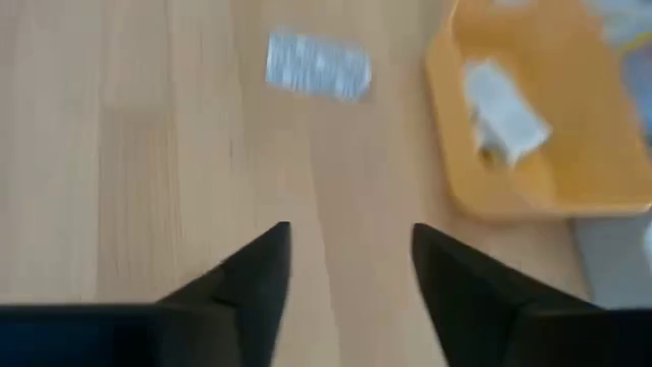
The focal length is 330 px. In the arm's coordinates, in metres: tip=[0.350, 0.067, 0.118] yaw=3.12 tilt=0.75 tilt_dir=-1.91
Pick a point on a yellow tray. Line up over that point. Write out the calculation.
Yellow tray: pixel (585, 174)
Spot straight below the gripper: (287, 270)
Gap right in the picture ≈ 0.262 m
Gap up in the picture ≈ 0.087 m
Picture right, in the arm's axes = (cos(yaw), sin(yaw)) = (cos(3.12), sin(3.12)) = (-1.000, 0.022)
Picture up, in the arm's axes = (-sin(yaw), cos(yaw)) = (-0.022, -1.000)
Move = gap right * picture right + gap up * picture up = 0.262 * (-1.000, 0.022) + 0.087 * (-0.022, -1.000) = (-0.264, -0.081) m
Goal = tip + move = (0.350, 0.067) + (-0.264, -0.081) = (0.086, -0.014) m
Distance to move = sqrt((-0.264)^2 + (-0.081)^2) = 0.276 m
Lined up to begin with (within 0.02 m)? 0.276 >= 0.02, so no
